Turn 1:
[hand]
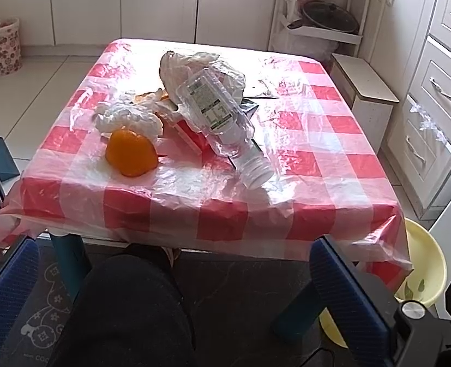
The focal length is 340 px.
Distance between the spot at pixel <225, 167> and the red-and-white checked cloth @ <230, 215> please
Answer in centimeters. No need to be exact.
approximately 8 cm
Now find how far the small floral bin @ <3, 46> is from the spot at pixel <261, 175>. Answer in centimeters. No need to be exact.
approximately 152 cm
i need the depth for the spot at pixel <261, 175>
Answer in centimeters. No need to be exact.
approximately 39 cm
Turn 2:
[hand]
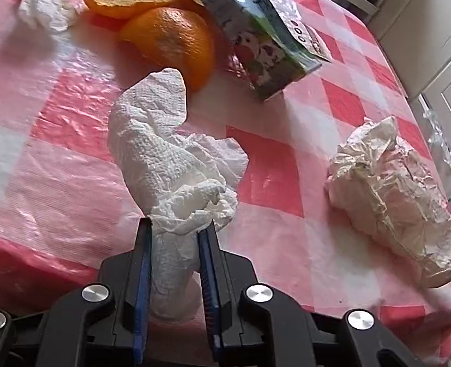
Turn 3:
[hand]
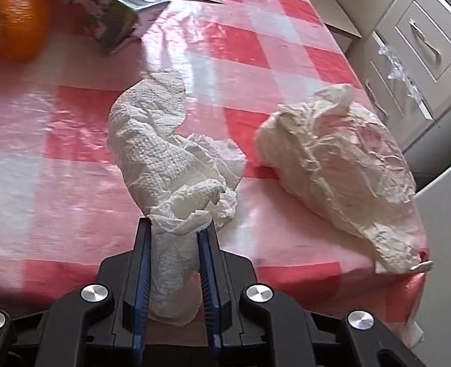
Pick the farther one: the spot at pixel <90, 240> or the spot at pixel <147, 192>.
the spot at pixel <90, 240>
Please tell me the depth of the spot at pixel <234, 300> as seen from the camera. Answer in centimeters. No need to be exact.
approximately 8 cm
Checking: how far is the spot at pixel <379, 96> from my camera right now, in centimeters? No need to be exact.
approximately 83 cm
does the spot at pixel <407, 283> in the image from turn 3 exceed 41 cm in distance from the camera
no
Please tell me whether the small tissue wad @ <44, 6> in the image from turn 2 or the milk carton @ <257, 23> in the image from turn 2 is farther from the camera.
the milk carton
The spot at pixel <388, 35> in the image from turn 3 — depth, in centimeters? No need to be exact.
approximately 78 cm
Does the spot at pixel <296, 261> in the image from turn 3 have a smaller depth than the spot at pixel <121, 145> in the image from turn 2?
no
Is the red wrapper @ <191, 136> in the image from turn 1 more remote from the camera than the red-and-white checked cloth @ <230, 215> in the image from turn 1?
yes
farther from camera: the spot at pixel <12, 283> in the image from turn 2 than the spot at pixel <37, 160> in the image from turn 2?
no
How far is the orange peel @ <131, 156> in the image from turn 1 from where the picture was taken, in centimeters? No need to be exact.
approximately 39 cm
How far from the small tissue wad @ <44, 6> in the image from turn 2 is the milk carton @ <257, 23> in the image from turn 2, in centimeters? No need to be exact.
approximately 14 cm
